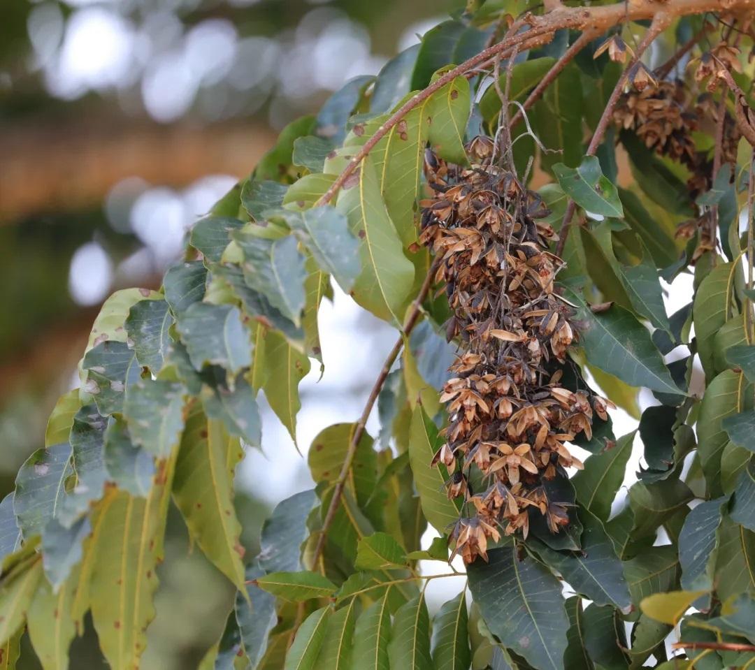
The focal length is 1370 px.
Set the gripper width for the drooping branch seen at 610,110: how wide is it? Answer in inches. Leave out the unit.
0.3
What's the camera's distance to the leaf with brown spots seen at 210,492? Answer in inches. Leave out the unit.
33.0
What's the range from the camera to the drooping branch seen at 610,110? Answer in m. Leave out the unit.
0.931
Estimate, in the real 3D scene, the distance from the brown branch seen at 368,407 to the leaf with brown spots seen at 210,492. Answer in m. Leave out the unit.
0.230
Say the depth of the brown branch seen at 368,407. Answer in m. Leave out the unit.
1.044
